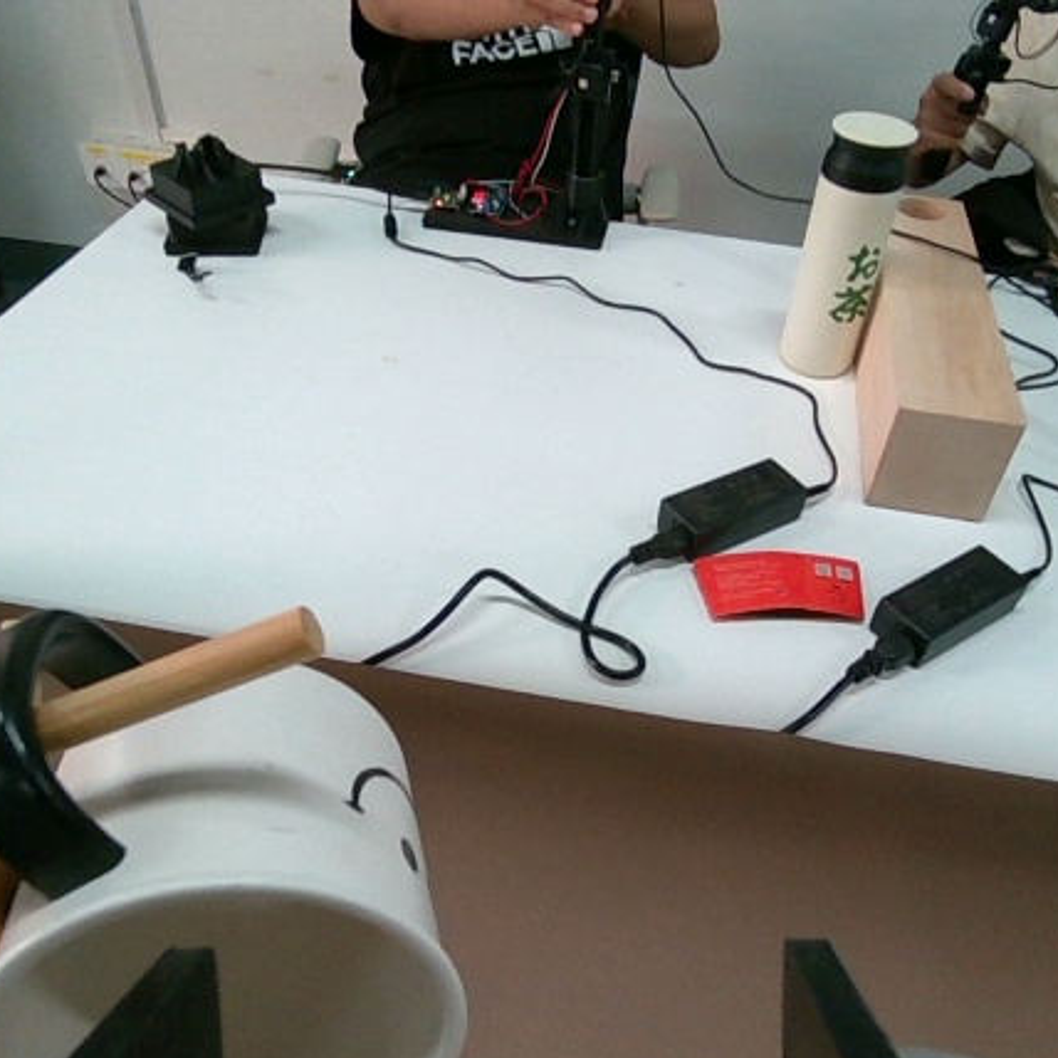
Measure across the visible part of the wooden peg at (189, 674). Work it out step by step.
Physical size ~ 5.5 cm
Opposite edges: (39, 730), (317, 628)
Apparent size = sqrt((317 - 39)**2 + (730 - 628)**2) = 296 px
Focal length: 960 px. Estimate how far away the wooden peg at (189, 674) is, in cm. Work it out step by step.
Distance = focal length * physical size / apparent size = 960 * 5.5 / 296 = 17.8 cm
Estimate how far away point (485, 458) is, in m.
0.76
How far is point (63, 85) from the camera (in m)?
1.93
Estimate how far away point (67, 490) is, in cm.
70.3
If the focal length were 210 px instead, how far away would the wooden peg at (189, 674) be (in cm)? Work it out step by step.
Distance = focal length * physical size / apparent size = 210 * 5.5 / 296 = 3.9 cm
